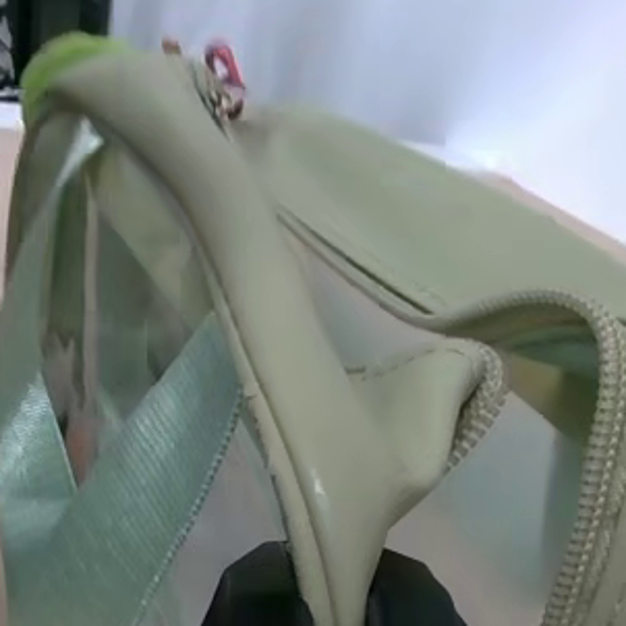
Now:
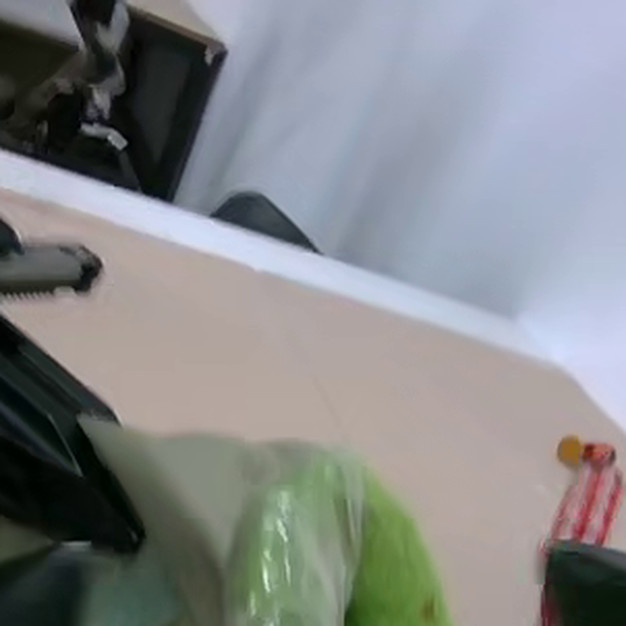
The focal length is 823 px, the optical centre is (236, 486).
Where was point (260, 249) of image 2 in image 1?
hidden
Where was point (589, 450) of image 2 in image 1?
hidden
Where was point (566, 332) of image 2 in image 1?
[490, 134]
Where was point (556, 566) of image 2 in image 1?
on the gripper
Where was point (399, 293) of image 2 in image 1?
hidden
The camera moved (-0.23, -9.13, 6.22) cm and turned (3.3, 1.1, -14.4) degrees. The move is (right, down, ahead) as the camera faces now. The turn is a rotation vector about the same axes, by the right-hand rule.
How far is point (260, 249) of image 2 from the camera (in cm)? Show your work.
Same point in image 1: hidden, so can't triangulate
Depth by eye ≈ 78.1 cm
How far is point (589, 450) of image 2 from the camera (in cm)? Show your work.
Same point in image 1: hidden, so can't triangulate
Depth by eye ≈ 69.9 cm
